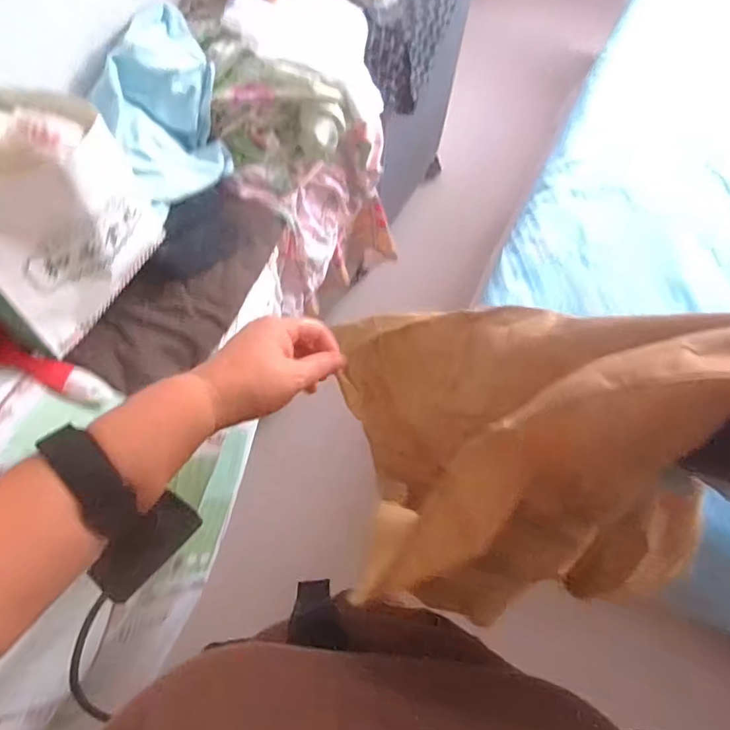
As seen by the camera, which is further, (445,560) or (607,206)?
(607,206)

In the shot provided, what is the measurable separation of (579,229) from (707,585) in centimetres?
64.9

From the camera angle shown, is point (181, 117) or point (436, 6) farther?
point (436, 6)

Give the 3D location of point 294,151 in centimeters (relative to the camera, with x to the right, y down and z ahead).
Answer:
(-11.8, -35.7, 86.9)

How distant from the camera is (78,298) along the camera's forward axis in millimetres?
606

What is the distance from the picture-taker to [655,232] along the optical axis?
998 millimetres

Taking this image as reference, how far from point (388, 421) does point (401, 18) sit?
78.0cm

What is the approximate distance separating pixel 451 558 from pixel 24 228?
1.673 feet

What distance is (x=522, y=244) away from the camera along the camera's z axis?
39.48 inches

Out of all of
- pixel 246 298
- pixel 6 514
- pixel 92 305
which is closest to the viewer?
pixel 6 514

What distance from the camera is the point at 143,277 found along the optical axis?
2.443 feet

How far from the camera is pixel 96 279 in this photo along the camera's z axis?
610 mm

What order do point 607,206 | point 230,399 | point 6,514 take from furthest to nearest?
point 607,206
point 230,399
point 6,514

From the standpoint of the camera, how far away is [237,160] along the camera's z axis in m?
0.852

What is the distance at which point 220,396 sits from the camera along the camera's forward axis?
1.075 feet

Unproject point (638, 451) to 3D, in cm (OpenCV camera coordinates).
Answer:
(16.4, 5.2, 31.7)

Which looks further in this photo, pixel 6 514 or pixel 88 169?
pixel 88 169

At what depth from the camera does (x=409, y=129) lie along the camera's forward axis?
149.5 cm

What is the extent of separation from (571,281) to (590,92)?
20.25 inches

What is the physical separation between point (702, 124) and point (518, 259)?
655 millimetres

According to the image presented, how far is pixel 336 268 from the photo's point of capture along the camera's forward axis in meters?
1.232

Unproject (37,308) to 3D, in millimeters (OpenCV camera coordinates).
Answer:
(-360, -63, 572)

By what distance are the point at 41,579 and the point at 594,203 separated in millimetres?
1064
